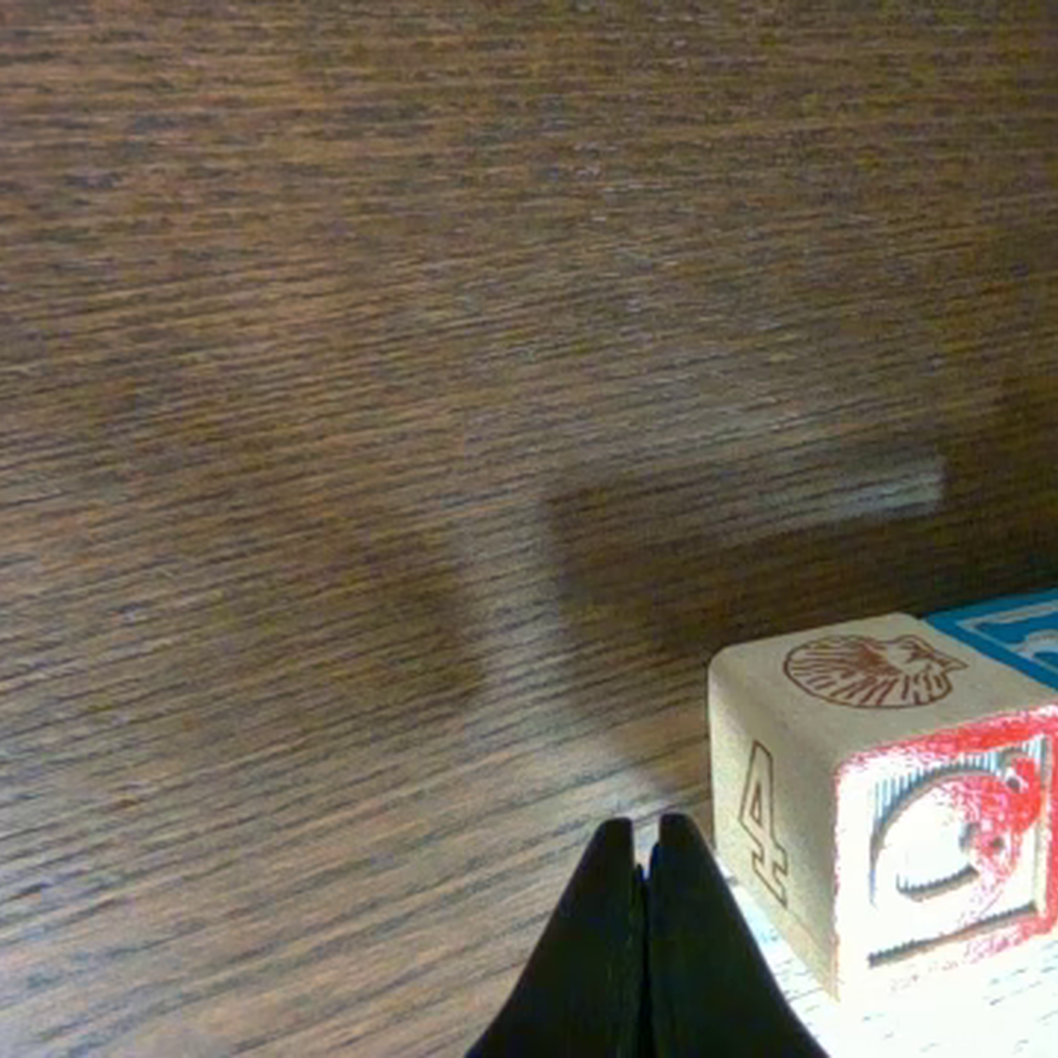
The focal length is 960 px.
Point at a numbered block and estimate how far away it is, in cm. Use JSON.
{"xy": [891, 739], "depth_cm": 9.5}
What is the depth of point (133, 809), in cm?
10.1
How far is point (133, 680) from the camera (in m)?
0.098
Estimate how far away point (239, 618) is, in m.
0.101
